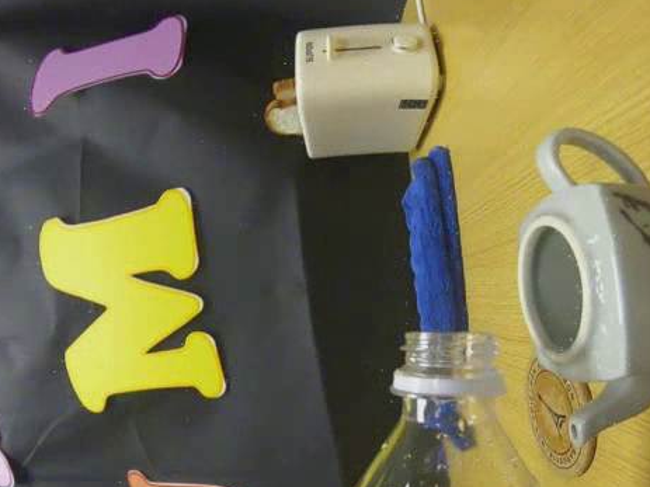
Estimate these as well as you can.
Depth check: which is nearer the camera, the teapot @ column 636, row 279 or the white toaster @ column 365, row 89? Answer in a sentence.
The nearer to the camera, of the teapot @ column 636, row 279 and the white toaster @ column 365, row 89, is the teapot.
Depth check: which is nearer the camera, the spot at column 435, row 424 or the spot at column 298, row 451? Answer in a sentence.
The nearer to the camera, of the spot at column 435, row 424 and the spot at column 298, row 451, is the spot at column 435, row 424.
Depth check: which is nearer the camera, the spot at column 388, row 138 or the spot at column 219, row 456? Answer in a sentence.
The nearer to the camera, of the spot at column 388, row 138 and the spot at column 219, row 456, is the spot at column 388, row 138.
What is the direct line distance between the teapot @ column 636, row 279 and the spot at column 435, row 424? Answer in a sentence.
Going straight from the teapot @ column 636, row 279 to the spot at column 435, row 424 covers 0.062m.
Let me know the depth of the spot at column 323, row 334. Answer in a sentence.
In this image, the depth of the spot at column 323, row 334 is roughly 0.614m.
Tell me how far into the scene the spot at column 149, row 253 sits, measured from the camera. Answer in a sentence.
The spot at column 149, row 253 lies at roughly 0.636m from the camera.
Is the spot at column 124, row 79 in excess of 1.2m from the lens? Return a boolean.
false
